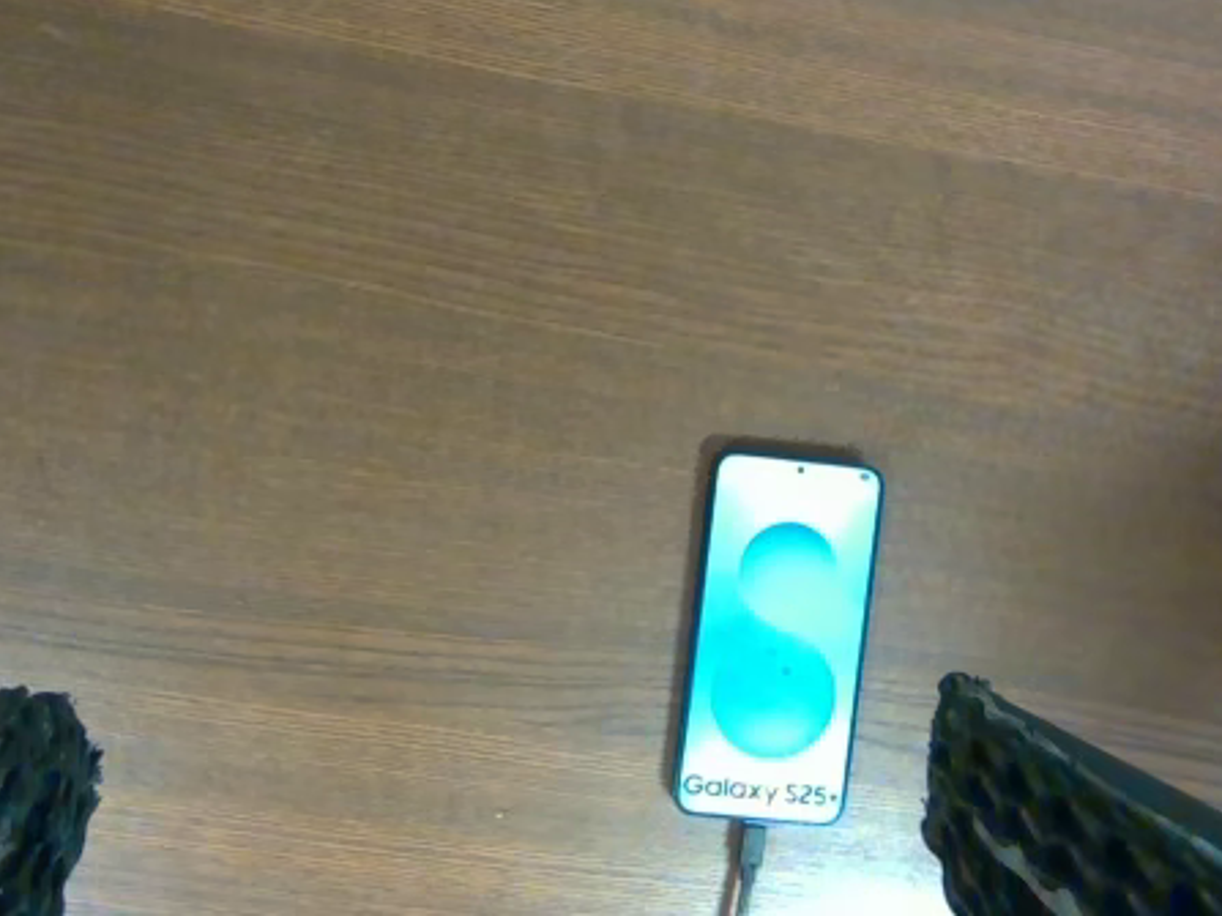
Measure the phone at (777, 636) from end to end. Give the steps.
True size: about 15.6 cm
Endpoints: (758, 818), (797, 459)
Size in pixels = sqrt((797 - 758)^2 + (818 - 459)^2) = 361 px
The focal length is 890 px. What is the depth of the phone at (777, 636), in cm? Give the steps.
Depth = focal length * true size / size in pixels = 890 * 15.6 / 361 = 38.5 cm
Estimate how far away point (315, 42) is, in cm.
37.4
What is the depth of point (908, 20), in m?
0.39
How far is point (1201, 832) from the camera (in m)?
0.06
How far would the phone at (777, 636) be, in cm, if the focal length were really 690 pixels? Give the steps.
Depth = focal length * true size / size in pixels = 690 * 15.6 / 361 = 29.8 cm
